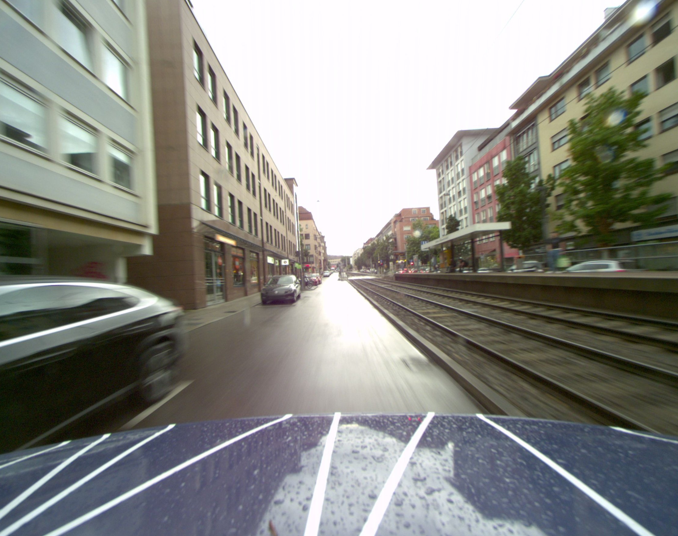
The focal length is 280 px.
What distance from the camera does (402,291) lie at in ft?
63.3

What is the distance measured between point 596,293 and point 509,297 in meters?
4.21

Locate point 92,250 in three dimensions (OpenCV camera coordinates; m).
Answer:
(-8.09, -0.55, 9.08)

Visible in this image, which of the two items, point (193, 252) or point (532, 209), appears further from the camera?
point (532, 209)

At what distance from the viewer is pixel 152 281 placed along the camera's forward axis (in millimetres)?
12487

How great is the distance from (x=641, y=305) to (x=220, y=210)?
18.2 m

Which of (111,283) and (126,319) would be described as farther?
(111,283)

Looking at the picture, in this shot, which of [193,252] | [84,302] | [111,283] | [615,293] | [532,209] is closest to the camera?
[84,302]

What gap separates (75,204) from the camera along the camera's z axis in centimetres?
704

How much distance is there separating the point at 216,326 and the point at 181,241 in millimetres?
5572

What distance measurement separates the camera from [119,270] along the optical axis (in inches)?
373

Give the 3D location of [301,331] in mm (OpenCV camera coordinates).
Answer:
(-1081, 1836, 7937)

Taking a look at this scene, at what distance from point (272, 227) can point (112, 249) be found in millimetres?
19839

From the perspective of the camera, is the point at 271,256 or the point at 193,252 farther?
the point at 271,256

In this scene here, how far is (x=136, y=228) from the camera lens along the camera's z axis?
8.80m

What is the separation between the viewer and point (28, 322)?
218 cm

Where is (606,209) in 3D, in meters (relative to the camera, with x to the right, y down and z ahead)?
(15.35, -3.32, 15.97)

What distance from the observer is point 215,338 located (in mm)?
7307

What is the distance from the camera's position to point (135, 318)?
3349 millimetres

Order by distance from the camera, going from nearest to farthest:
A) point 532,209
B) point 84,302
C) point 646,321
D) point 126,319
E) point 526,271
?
point 84,302 → point 126,319 → point 646,321 → point 526,271 → point 532,209

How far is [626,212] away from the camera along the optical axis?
16.2 meters

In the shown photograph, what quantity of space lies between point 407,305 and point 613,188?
1581 centimetres

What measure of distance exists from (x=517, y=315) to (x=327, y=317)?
616 centimetres
